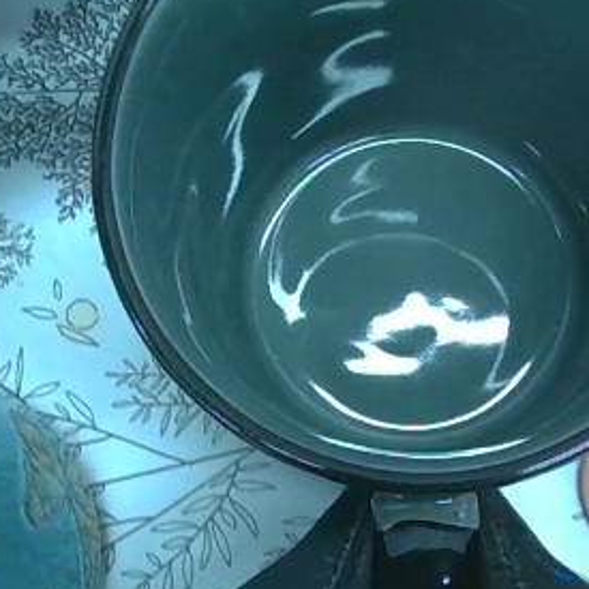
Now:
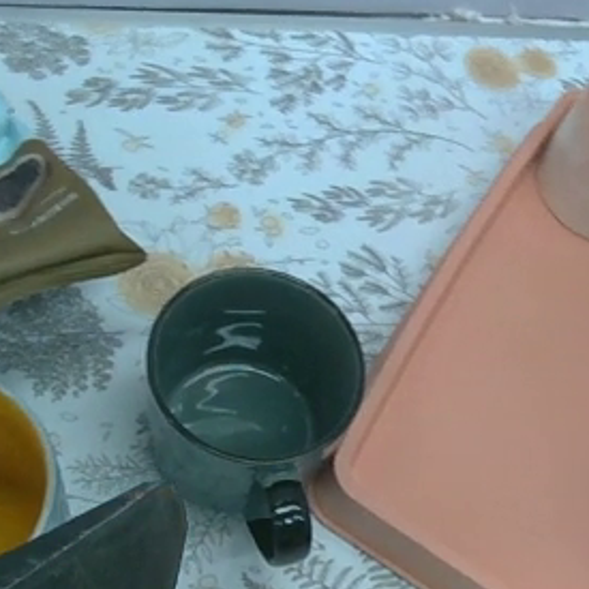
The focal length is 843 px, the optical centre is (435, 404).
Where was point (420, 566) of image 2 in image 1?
out of view
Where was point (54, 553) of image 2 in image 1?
on the gripper
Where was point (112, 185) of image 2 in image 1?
out of view
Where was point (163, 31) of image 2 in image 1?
out of view
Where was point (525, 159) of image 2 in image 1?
out of view
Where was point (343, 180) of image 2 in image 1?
out of view
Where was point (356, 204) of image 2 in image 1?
out of view
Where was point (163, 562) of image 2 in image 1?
on the gripper
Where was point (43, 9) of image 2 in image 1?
out of view
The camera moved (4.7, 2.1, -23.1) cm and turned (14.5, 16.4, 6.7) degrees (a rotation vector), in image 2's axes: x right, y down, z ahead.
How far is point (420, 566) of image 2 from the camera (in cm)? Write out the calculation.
Match in image 1: out of view, so can't triangulate
Depth by eye ~ 40.4 cm
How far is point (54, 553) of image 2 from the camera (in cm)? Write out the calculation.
Match in image 1: it moves with the camera, so can't triangulate
Depth by eye ~ 10.6 cm
